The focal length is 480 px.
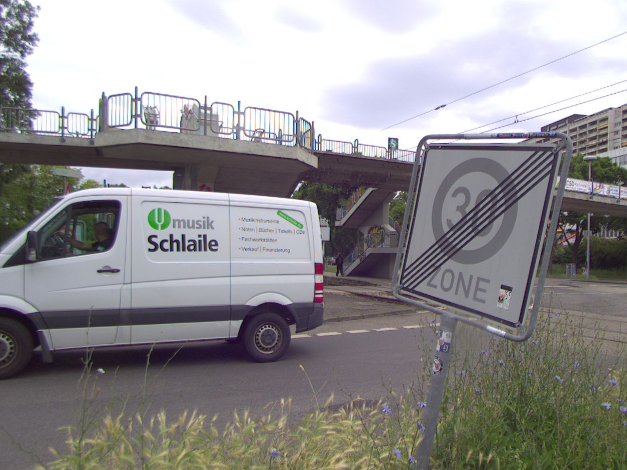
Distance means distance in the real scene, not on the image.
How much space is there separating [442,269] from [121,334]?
4.99m

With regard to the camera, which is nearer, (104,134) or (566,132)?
(566,132)

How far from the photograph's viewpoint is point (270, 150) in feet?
44.0

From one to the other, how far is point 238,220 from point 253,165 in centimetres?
870

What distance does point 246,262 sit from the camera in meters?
6.92

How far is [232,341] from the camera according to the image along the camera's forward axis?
8.49 meters

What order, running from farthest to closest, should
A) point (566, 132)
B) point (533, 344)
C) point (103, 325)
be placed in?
point (533, 344)
point (103, 325)
point (566, 132)

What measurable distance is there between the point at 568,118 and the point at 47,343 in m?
6.00

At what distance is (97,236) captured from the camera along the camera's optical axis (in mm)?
6386

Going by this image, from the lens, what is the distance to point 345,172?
25377 mm

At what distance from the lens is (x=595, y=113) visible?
6.66 ft

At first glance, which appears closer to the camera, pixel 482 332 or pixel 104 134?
pixel 482 332

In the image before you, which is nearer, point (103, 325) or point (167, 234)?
point (103, 325)

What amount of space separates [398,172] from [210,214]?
20.3 meters

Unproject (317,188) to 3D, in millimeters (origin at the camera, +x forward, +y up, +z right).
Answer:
(44994, 4049, 444)

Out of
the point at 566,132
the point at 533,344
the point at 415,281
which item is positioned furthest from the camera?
the point at 533,344

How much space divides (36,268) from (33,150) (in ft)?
55.0

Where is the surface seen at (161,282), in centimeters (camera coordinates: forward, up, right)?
(645, -60, -198)

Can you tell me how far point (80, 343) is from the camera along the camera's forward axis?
238 inches

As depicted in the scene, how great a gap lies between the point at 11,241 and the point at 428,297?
5.25 metres

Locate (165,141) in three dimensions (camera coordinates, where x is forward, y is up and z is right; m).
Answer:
(12.42, 2.22, -3.65)

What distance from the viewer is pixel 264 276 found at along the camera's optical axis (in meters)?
6.99

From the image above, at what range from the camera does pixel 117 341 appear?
248 inches
